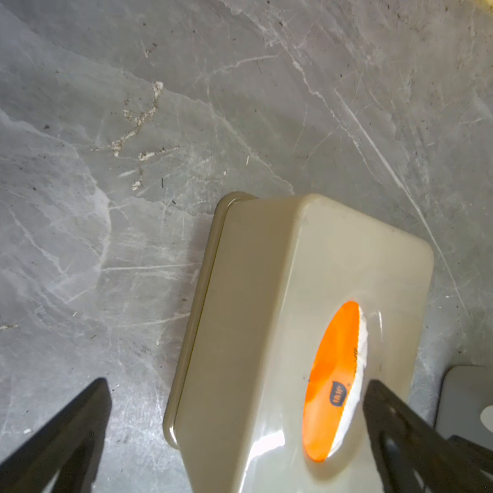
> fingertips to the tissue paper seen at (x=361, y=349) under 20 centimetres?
yes
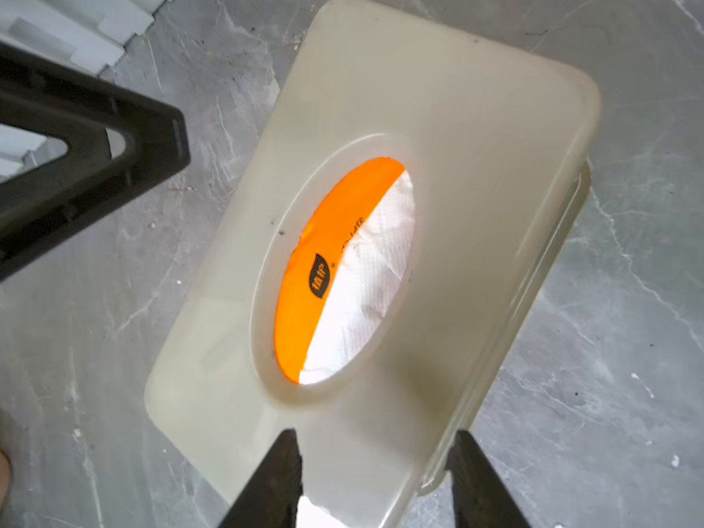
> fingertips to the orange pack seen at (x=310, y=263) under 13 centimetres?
yes
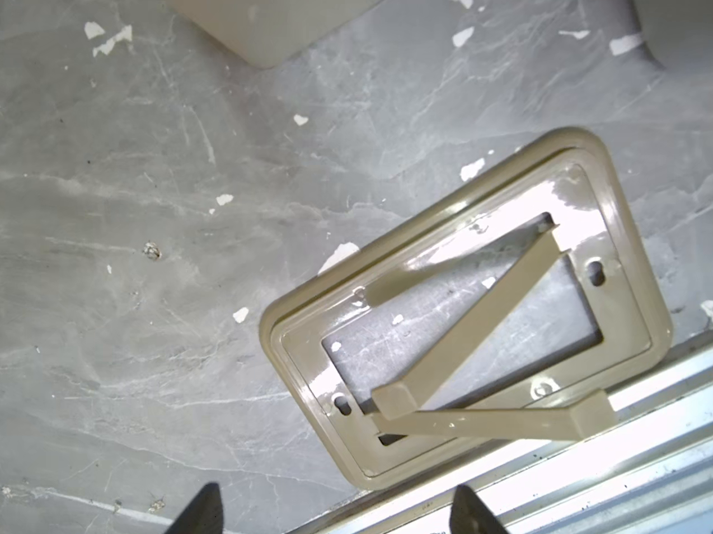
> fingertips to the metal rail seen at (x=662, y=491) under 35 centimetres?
yes
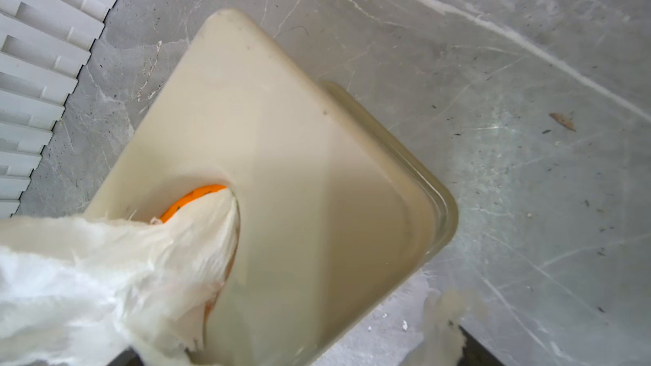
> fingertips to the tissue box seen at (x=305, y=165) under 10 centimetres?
yes
